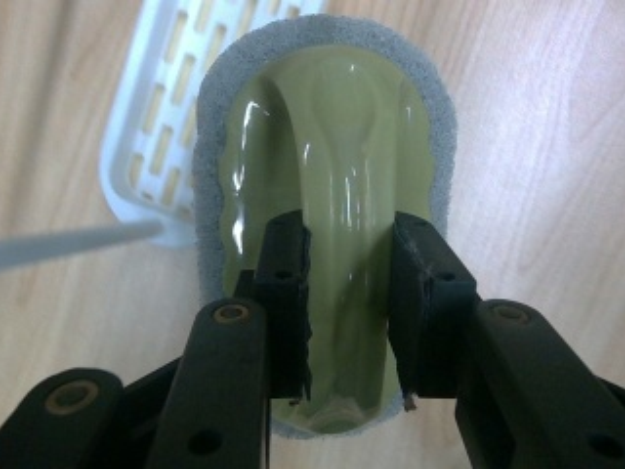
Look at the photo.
> Which is farther away in this picture, the spot at pixel 594,247 or the scrubber at 333,196?
1: the scrubber at 333,196
2: the spot at pixel 594,247
2
> Which is farther away in this picture, the spot at pixel 327,333 or the spot at pixel 30,174?
1: the spot at pixel 327,333
2: the spot at pixel 30,174
2
> Which is farther away in this picture, the spot at pixel 311,114 or the spot at pixel 532,358?
1: the spot at pixel 311,114
2: the spot at pixel 532,358
1
> Please give distance of the spot at pixel 327,333 from the scrubber at 333,196.
1: 3.1 centimeters
2: 1.5 centimeters
1
> What's the camera's distance to the spot at pixel 272,59?
1: 8.2 centimeters
2: 11.6 centimeters
3: 23.4 centimeters
4: 16.5 centimeters
2
